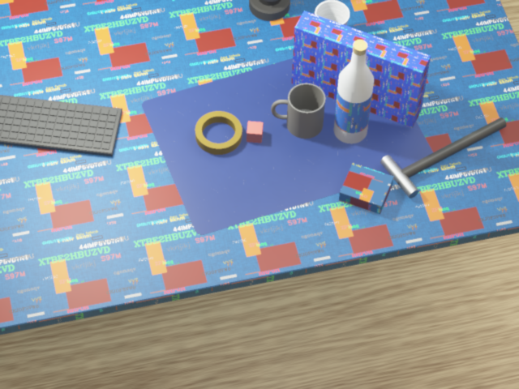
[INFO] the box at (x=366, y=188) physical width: 0.10m.
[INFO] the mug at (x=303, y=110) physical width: 0.11m.
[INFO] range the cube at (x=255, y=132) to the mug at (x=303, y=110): 0.14m.
